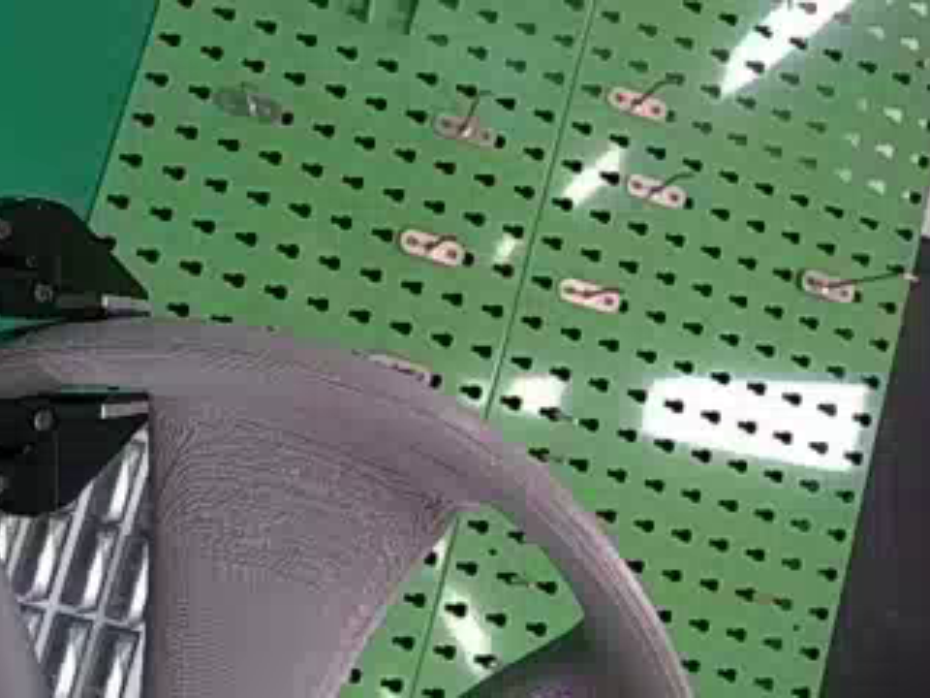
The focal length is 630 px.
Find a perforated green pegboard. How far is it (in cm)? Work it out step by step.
Location: (690, 402)
Opposite edges: (104, 185), (890, 360)
Span in the image = √((890 - 104)² + (360 - 185)²) = 805 px
True span ≈ 97.5 cm
Distance = focal length · true span / span in the image = 630 · 97.5 / 805 = 76.3 cm
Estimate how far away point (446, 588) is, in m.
0.72
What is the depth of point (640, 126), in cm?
76.9
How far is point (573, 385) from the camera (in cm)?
74.4
